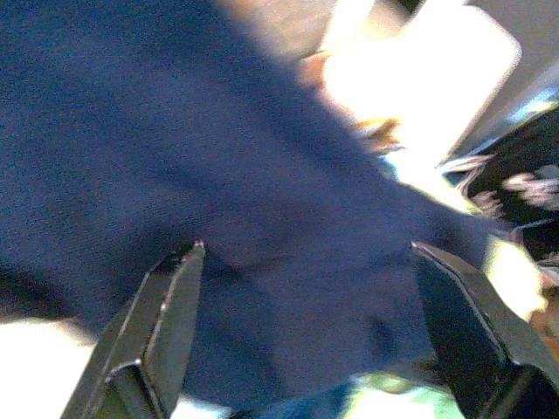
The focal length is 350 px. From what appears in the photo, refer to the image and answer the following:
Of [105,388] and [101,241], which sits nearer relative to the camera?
[105,388]

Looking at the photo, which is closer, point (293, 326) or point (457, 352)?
point (457, 352)

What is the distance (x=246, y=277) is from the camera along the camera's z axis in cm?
12.0

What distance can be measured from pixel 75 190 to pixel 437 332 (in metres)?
0.10

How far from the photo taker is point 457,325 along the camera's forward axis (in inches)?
3.32

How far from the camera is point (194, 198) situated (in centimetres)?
10.5

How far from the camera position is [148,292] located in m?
0.08

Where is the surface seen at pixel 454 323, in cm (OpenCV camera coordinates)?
(4.3, 2.9, 8.6)

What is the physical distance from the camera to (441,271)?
0.303ft

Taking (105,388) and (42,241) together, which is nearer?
(105,388)

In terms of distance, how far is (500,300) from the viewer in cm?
7.9

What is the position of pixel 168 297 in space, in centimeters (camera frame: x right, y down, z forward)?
(-2.5, 2.0, 7.8)

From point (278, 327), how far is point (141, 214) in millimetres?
59

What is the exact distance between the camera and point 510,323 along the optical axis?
7.3 centimetres

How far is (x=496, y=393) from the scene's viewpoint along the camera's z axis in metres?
0.07

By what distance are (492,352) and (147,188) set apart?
9.1 centimetres

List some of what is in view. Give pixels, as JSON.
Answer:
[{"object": "navy cloth", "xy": [175, 140]}]
